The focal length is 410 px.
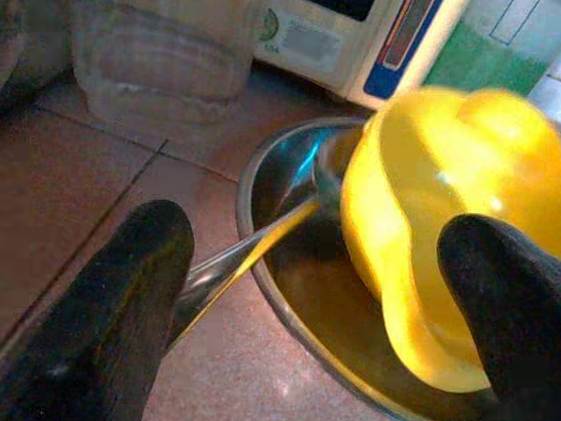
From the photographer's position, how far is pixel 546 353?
6.4 centimetres

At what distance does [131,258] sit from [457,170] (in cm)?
17.1

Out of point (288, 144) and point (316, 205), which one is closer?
point (316, 205)

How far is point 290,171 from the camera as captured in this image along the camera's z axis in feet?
0.648

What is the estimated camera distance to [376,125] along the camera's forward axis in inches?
5.57

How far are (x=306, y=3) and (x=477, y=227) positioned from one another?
177 mm

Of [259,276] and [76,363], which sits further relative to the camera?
[259,276]

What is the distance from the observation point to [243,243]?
0.141m

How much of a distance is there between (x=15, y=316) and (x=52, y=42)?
11.2 cm

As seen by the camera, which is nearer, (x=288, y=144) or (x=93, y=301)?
(x=93, y=301)

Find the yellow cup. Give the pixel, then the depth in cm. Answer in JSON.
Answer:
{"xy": [422, 200], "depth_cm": 19.6}

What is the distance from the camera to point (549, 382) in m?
0.063

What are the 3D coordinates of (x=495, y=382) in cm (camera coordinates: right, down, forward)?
(4.0, 3.2, 7.5)

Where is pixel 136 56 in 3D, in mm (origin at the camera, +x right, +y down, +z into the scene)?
(-70, -75, 200)

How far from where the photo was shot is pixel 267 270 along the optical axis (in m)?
0.141

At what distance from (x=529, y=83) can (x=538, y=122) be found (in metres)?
0.060

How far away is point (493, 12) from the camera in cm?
20.7

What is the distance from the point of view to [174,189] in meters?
0.193
